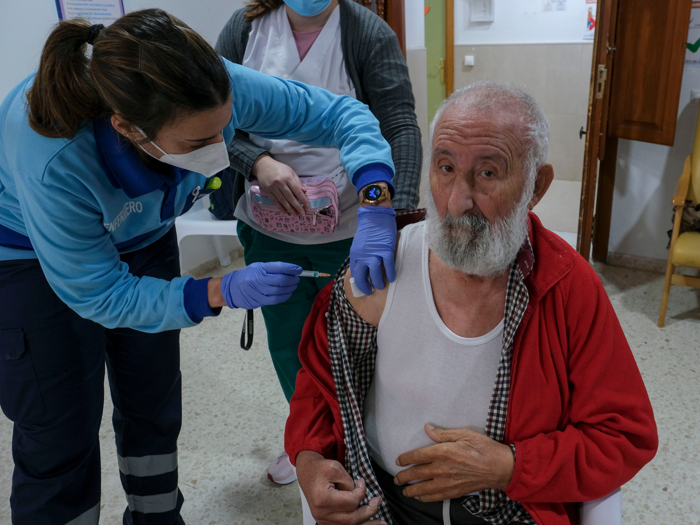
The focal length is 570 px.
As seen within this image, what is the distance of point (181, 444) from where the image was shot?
218 cm

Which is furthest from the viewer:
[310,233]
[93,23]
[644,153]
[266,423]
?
[644,153]

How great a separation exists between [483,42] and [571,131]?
1202 millimetres

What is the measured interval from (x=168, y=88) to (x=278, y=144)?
27.1 inches

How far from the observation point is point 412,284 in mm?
1178

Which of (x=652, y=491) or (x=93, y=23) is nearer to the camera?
(x=652, y=491)

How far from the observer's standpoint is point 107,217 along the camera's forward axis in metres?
1.13

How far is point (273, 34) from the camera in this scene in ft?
5.20

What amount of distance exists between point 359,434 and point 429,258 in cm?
39

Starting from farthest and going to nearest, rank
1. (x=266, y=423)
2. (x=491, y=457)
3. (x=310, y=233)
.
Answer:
(x=266, y=423)
(x=310, y=233)
(x=491, y=457)

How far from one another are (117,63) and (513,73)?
16.7 feet

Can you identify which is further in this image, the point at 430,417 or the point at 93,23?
the point at 93,23

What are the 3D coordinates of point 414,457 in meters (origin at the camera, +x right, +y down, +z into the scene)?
(0.13, 0.38, 1.11)

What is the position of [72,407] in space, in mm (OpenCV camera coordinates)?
(-621, 325, 1274)

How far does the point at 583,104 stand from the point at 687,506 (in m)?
4.11

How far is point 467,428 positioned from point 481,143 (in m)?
0.54

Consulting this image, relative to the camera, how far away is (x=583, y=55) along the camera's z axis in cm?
499

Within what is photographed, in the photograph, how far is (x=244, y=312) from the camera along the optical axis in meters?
2.29

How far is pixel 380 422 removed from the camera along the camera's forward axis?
121 cm

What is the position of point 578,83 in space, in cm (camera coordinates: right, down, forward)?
(204, -160, 507)

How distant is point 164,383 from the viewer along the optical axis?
1485 mm

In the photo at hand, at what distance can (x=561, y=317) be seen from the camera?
41.4 inches

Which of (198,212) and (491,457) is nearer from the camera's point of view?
(491,457)
